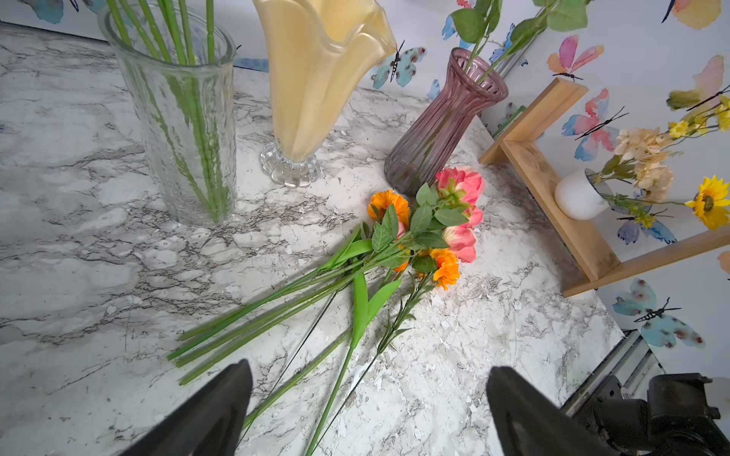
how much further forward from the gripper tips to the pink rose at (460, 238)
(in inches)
11.0in.
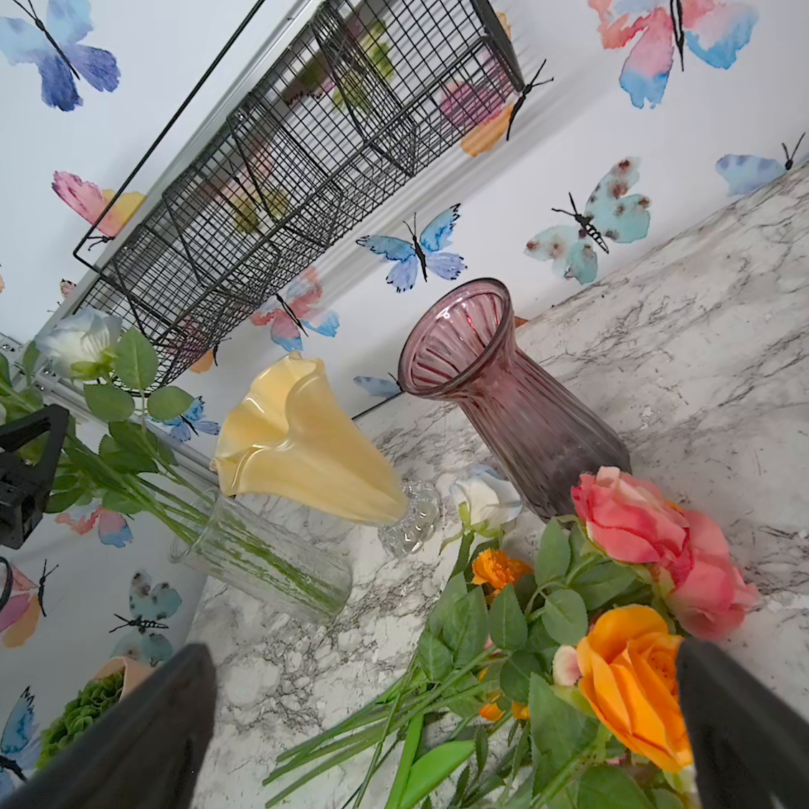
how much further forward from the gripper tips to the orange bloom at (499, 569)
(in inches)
10.0in.
